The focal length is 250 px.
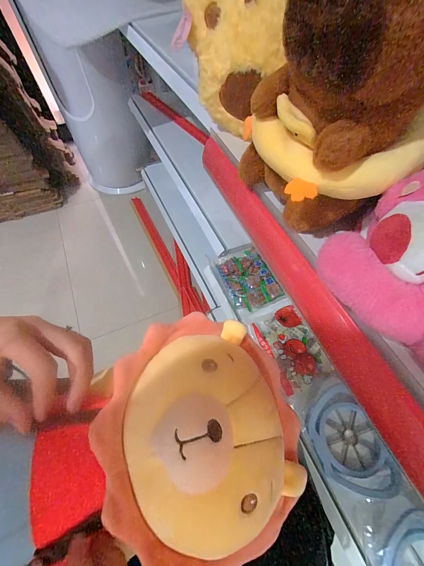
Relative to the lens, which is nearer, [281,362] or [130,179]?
[281,362]

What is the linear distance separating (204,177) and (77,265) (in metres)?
0.920

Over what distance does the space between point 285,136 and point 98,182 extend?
1348mm

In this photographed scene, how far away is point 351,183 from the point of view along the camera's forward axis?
20.5 cm

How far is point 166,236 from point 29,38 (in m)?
0.897

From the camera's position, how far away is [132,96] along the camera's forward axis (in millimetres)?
929

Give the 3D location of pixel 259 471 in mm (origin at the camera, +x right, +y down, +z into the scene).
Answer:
(32, 128, 172)

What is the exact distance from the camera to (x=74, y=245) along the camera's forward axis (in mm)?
1351

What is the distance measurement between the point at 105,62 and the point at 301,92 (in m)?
0.954

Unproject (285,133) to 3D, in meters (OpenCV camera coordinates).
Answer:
(0.064, -0.131, 0.221)

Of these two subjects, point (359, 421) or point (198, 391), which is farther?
point (359, 421)

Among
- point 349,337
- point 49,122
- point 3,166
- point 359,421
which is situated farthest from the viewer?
point 49,122

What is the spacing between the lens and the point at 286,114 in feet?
0.703

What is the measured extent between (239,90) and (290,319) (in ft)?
1.351

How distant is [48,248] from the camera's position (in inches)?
51.25

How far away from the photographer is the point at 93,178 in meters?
1.311

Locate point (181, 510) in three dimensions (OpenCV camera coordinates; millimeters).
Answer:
(-19, 147, 163)

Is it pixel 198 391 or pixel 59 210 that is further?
pixel 59 210

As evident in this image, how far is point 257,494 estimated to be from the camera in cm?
16.6

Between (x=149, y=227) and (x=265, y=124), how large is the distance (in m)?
1.299

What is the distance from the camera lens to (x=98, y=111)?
1029 millimetres

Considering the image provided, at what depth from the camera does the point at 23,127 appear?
42.42 inches

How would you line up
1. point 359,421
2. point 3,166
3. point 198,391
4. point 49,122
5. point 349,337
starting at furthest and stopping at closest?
point 49,122 → point 3,166 → point 359,421 → point 349,337 → point 198,391
